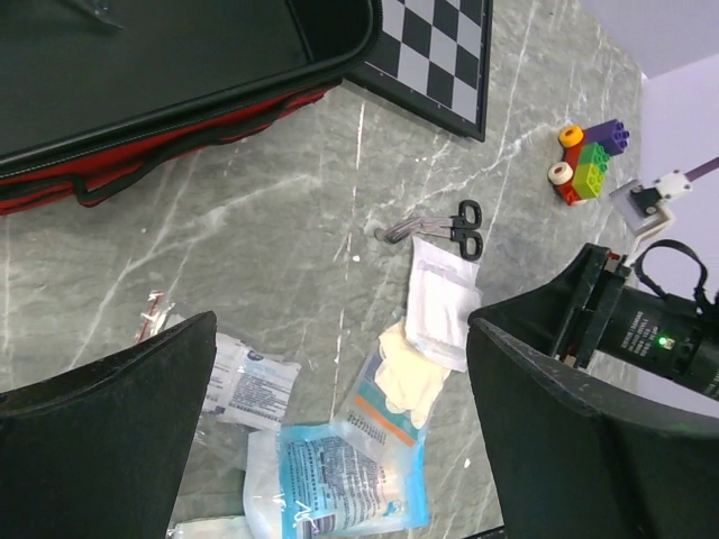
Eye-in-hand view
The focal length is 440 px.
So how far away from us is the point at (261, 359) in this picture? Around 0.299m.
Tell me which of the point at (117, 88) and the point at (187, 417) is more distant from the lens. The point at (117, 88).
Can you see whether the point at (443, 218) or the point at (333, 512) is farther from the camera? The point at (443, 218).
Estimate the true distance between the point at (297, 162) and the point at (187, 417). Around 0.248m.
